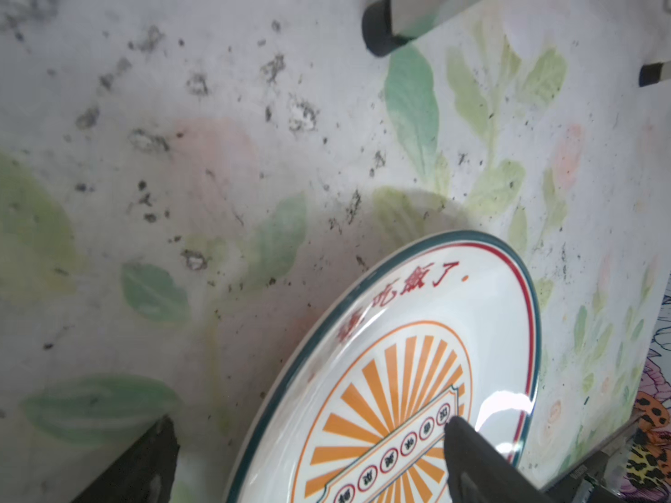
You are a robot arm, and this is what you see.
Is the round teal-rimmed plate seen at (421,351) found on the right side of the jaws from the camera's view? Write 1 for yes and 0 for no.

1

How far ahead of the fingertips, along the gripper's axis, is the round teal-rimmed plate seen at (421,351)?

54 mm

